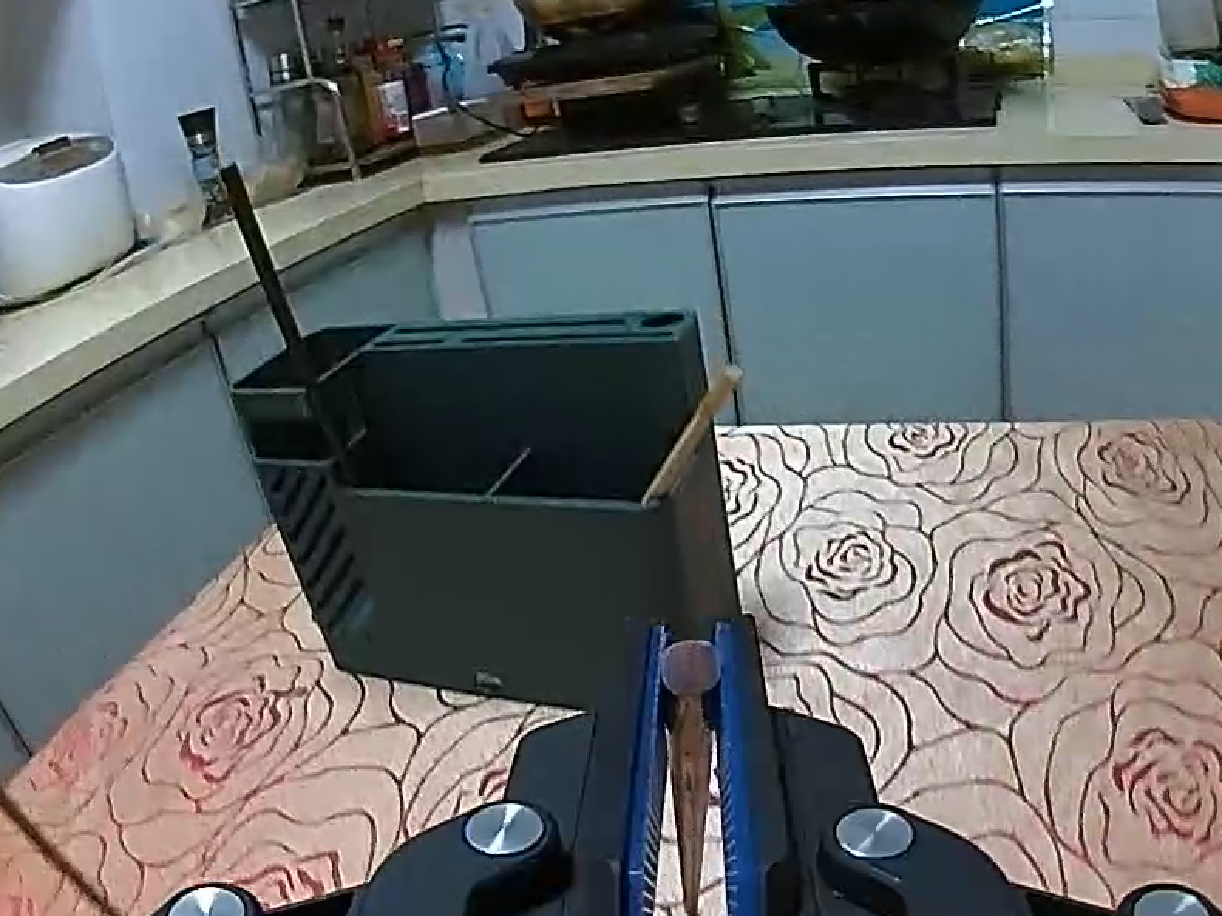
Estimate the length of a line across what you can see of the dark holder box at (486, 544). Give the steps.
Real span ≈ 17.4 cm
Opposite edges: (476, 321), (494, 693)
Span in the image = √((494 - 476)² + (693 - 321)²) = 372 px
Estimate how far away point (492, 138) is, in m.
1.580
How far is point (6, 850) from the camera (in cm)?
34.4
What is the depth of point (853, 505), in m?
0.556
